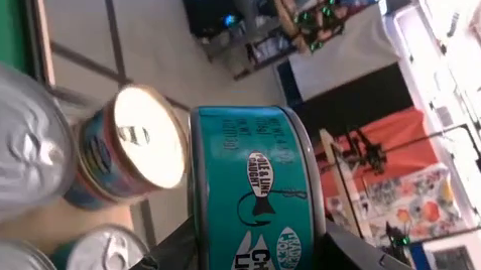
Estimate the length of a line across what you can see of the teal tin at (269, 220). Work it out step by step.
True size ≈ 3.4 cm
Edges: (196, 226), (323, 216)
Size in pixels = √((323 - 196)² + (226 - 216)²) = 127 px
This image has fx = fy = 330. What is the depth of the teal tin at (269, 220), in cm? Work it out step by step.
Depth = focal length · true size / size in pixels = 330 · 3.4 / 127 = 8.8 cm
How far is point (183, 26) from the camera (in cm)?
294.5
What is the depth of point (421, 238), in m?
3.973
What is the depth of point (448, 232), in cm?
387.6
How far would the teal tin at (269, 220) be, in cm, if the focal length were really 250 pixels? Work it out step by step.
Depth = focal length · true size / size in pixels = 250 · 3.4 / 127 = 6.7 cm
